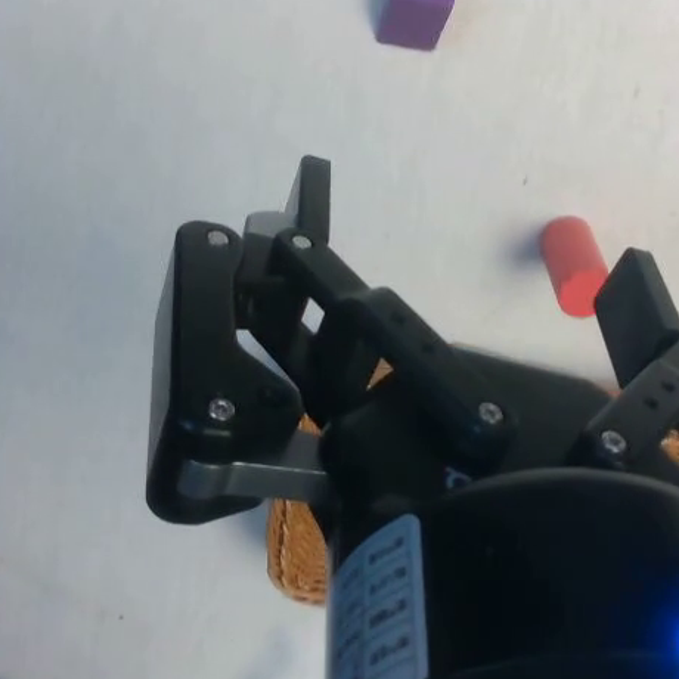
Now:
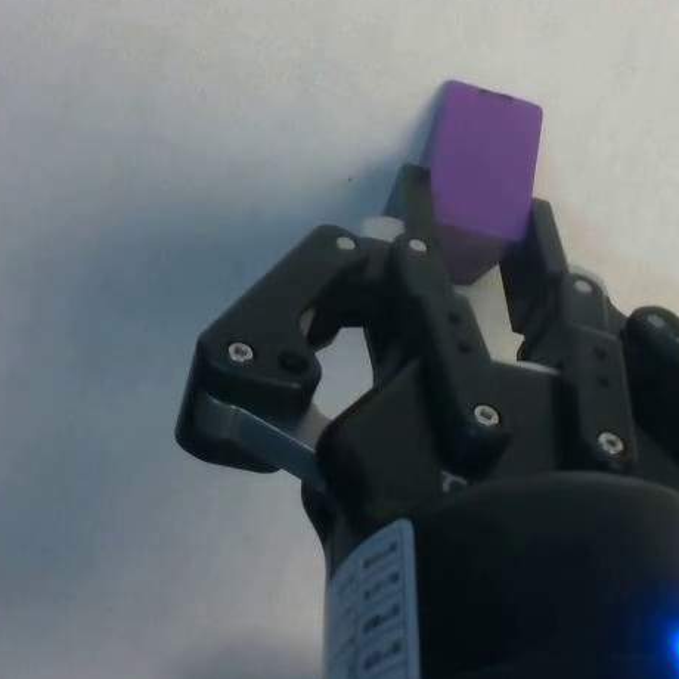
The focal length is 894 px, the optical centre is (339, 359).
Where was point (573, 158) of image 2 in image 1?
out of view
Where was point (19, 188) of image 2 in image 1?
out of view
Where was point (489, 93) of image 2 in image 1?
out of view
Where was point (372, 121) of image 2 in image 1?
out of view
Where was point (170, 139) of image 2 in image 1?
out of view
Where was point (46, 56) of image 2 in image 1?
out of view
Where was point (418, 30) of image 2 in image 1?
out of view
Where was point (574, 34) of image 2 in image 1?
out of view
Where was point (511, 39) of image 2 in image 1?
out of view
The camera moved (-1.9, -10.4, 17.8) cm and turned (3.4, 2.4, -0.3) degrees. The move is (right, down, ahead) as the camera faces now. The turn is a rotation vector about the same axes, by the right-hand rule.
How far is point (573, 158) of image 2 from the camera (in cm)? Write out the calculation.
In image 1: out of view, so can't triangulate
Depth by eye ≈ 26.4 cm
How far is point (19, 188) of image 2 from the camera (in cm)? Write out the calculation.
In image 1: out of view, so can't triangulate
Depth by eye ≈ 26.8 cm
